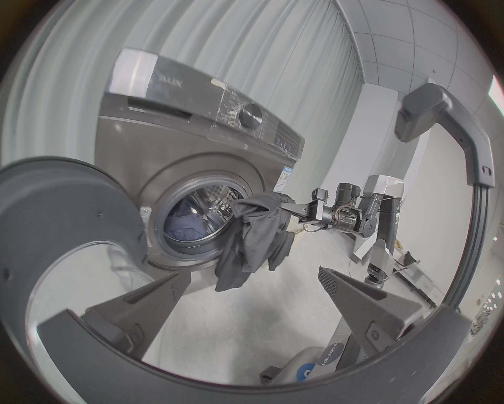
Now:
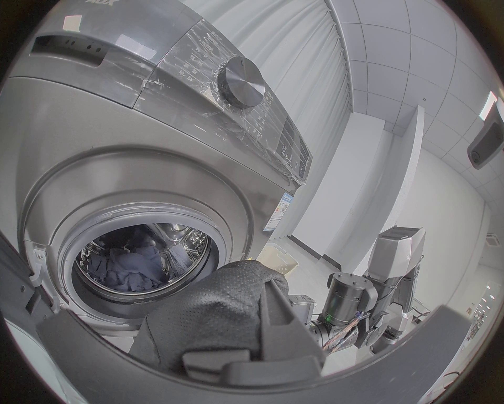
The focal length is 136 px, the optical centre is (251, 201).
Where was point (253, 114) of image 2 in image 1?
[258, 128]
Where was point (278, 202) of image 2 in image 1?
[281, 173]
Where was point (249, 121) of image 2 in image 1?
[256, 132]
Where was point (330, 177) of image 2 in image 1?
[344, 150]
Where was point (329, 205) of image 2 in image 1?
[344, 177]
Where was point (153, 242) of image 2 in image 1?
[195, 211]
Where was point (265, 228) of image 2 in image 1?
[274, 190]
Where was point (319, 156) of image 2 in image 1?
[331, 130]
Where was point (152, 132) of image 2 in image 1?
[216, 146]
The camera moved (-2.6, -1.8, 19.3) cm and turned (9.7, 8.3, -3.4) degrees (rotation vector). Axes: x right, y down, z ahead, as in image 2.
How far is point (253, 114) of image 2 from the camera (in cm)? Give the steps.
Match in image 1: (258, 128)
Lens distortion: too large to triangulate
Estimated depth ~ 15.9 cm
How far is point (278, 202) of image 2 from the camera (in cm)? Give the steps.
Match in image 1: (281, 173)
Lens distortion: small
Without the rotation = (281, 173) rotated by (-9.7, -8.3, 3.4) degrees = (261, 198)
Shift in x = 261 - 278 = -17 px
Pixels from centre = 261 - 251 = 10 px
Depth = (focal length * move right - pixels from centre * move ahead) / shift = (136 * (-2.6) - 10 * 19.3) / (-17) = (-353.6 - 193) / (-17) = -546.6 / (-17) = 32.2 cm
